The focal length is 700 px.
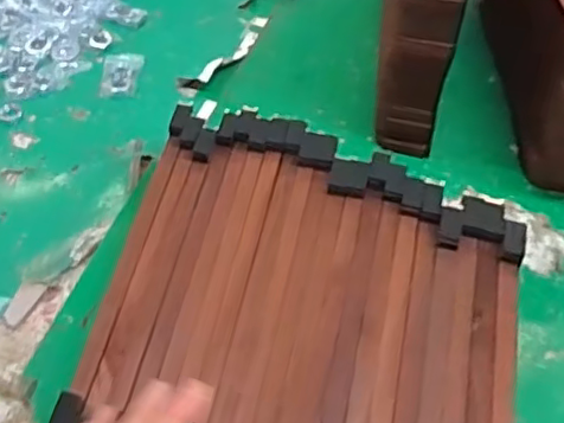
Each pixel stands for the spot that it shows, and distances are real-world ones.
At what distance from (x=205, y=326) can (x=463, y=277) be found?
0.667ft

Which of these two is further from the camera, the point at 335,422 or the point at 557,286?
the point at 557,286

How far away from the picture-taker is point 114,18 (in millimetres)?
902

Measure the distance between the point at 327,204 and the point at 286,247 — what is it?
5.6cm

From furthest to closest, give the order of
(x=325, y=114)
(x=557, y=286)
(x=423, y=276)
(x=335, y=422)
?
(x=325, y=114) → (x=557, y=286) → (x=423, y=276) → (x=335, y=422)

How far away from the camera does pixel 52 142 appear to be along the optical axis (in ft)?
2.462

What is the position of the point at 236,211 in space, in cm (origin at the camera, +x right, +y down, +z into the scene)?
(-4.2, -0.1, 62.7)

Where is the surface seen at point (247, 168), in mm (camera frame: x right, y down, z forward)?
(-34, -40, 653)

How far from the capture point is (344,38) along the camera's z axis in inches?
35.08

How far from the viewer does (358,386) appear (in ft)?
1.780

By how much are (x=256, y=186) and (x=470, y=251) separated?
18.1cm

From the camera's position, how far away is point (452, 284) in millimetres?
588

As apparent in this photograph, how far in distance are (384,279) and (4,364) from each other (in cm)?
32.3

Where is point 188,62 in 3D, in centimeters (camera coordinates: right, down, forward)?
(-11.4, -18.4, 84.9)

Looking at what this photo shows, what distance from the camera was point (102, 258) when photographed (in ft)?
2.111

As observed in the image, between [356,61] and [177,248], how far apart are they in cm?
38.4

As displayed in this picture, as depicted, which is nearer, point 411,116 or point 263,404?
point 263,404

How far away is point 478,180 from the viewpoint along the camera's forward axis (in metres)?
0.751

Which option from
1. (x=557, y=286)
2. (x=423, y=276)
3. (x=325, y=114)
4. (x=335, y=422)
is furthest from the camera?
(x=325, y=114)

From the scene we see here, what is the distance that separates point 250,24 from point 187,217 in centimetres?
37.9

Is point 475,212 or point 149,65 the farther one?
point 149,65

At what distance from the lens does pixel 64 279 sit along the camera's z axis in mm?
638

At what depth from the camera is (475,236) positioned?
607 mm
